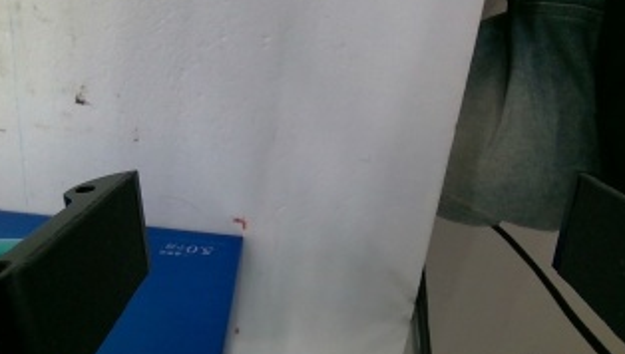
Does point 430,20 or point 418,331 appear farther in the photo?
point 418,331

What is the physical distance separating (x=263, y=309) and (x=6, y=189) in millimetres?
203

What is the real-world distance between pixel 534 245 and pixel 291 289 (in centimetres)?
92.0

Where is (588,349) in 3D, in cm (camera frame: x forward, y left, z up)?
(118.2, -76.1, -47.6)

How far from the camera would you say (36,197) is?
30.0 cm

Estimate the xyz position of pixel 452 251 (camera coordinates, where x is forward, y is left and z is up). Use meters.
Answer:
(1.037, -0.337, -0.180)

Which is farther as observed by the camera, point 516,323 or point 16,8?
point 516,323

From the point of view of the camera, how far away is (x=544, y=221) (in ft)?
1.400

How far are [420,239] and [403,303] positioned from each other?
0.057 metres

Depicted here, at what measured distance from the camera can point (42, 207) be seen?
0.303 meters

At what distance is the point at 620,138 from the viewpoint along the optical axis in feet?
1.146

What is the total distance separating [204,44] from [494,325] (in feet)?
3.666

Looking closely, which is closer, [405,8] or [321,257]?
[405,8]

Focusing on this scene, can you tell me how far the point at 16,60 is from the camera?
0.273 meters

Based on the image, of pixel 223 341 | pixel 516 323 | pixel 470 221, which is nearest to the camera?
pixel 223 341

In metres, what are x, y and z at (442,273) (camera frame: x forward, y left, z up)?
(1.054, -0.319, -0.236)

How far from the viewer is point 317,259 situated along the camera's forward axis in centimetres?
33.1

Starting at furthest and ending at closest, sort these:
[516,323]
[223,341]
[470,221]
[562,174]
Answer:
[516,323] > [470,221] > [562,174] > [223,341]

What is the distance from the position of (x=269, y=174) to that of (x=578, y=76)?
0.289m

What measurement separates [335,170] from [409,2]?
122 millimetres

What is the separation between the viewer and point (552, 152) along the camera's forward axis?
38.6 centimetres

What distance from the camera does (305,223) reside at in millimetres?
321

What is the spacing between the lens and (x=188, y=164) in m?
0.301
